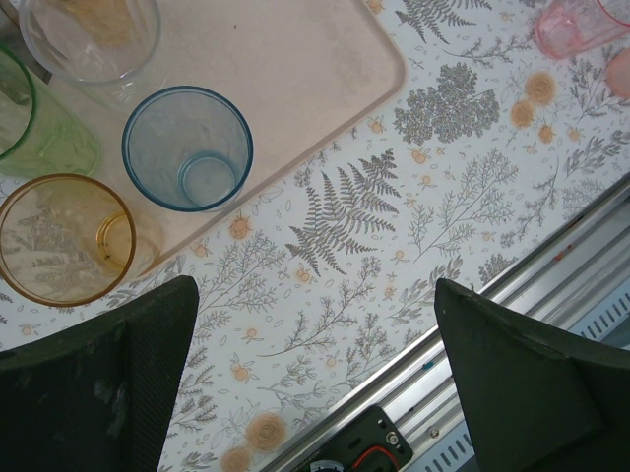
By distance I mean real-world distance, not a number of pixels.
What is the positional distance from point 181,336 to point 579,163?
510mm

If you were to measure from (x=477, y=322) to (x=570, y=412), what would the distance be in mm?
40

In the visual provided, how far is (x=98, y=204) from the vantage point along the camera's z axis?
1.042 ft

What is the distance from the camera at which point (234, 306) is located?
392 millimetres

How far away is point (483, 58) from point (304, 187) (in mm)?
262

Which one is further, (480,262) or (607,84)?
(607,84)

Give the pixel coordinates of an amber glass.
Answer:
(64,239)

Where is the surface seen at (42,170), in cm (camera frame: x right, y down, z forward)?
(-19.9, -4.9, 28.3)

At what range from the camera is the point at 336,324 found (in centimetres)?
40.8

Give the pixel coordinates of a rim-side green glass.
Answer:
[32,117]

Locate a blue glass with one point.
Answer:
[188,147]

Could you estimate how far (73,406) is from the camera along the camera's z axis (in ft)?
0.24

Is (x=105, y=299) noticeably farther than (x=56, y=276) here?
Yes

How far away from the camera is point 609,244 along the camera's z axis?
0.47 meters

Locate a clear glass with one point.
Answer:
(89, 39)

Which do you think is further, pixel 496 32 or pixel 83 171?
pixel 496 32

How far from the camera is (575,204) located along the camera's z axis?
0.46 m

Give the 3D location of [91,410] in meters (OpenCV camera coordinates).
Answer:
(-0.046, 0.036, 0.080)

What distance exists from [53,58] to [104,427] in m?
0.28

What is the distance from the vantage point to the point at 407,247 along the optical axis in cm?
42.3

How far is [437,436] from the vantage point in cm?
42.2
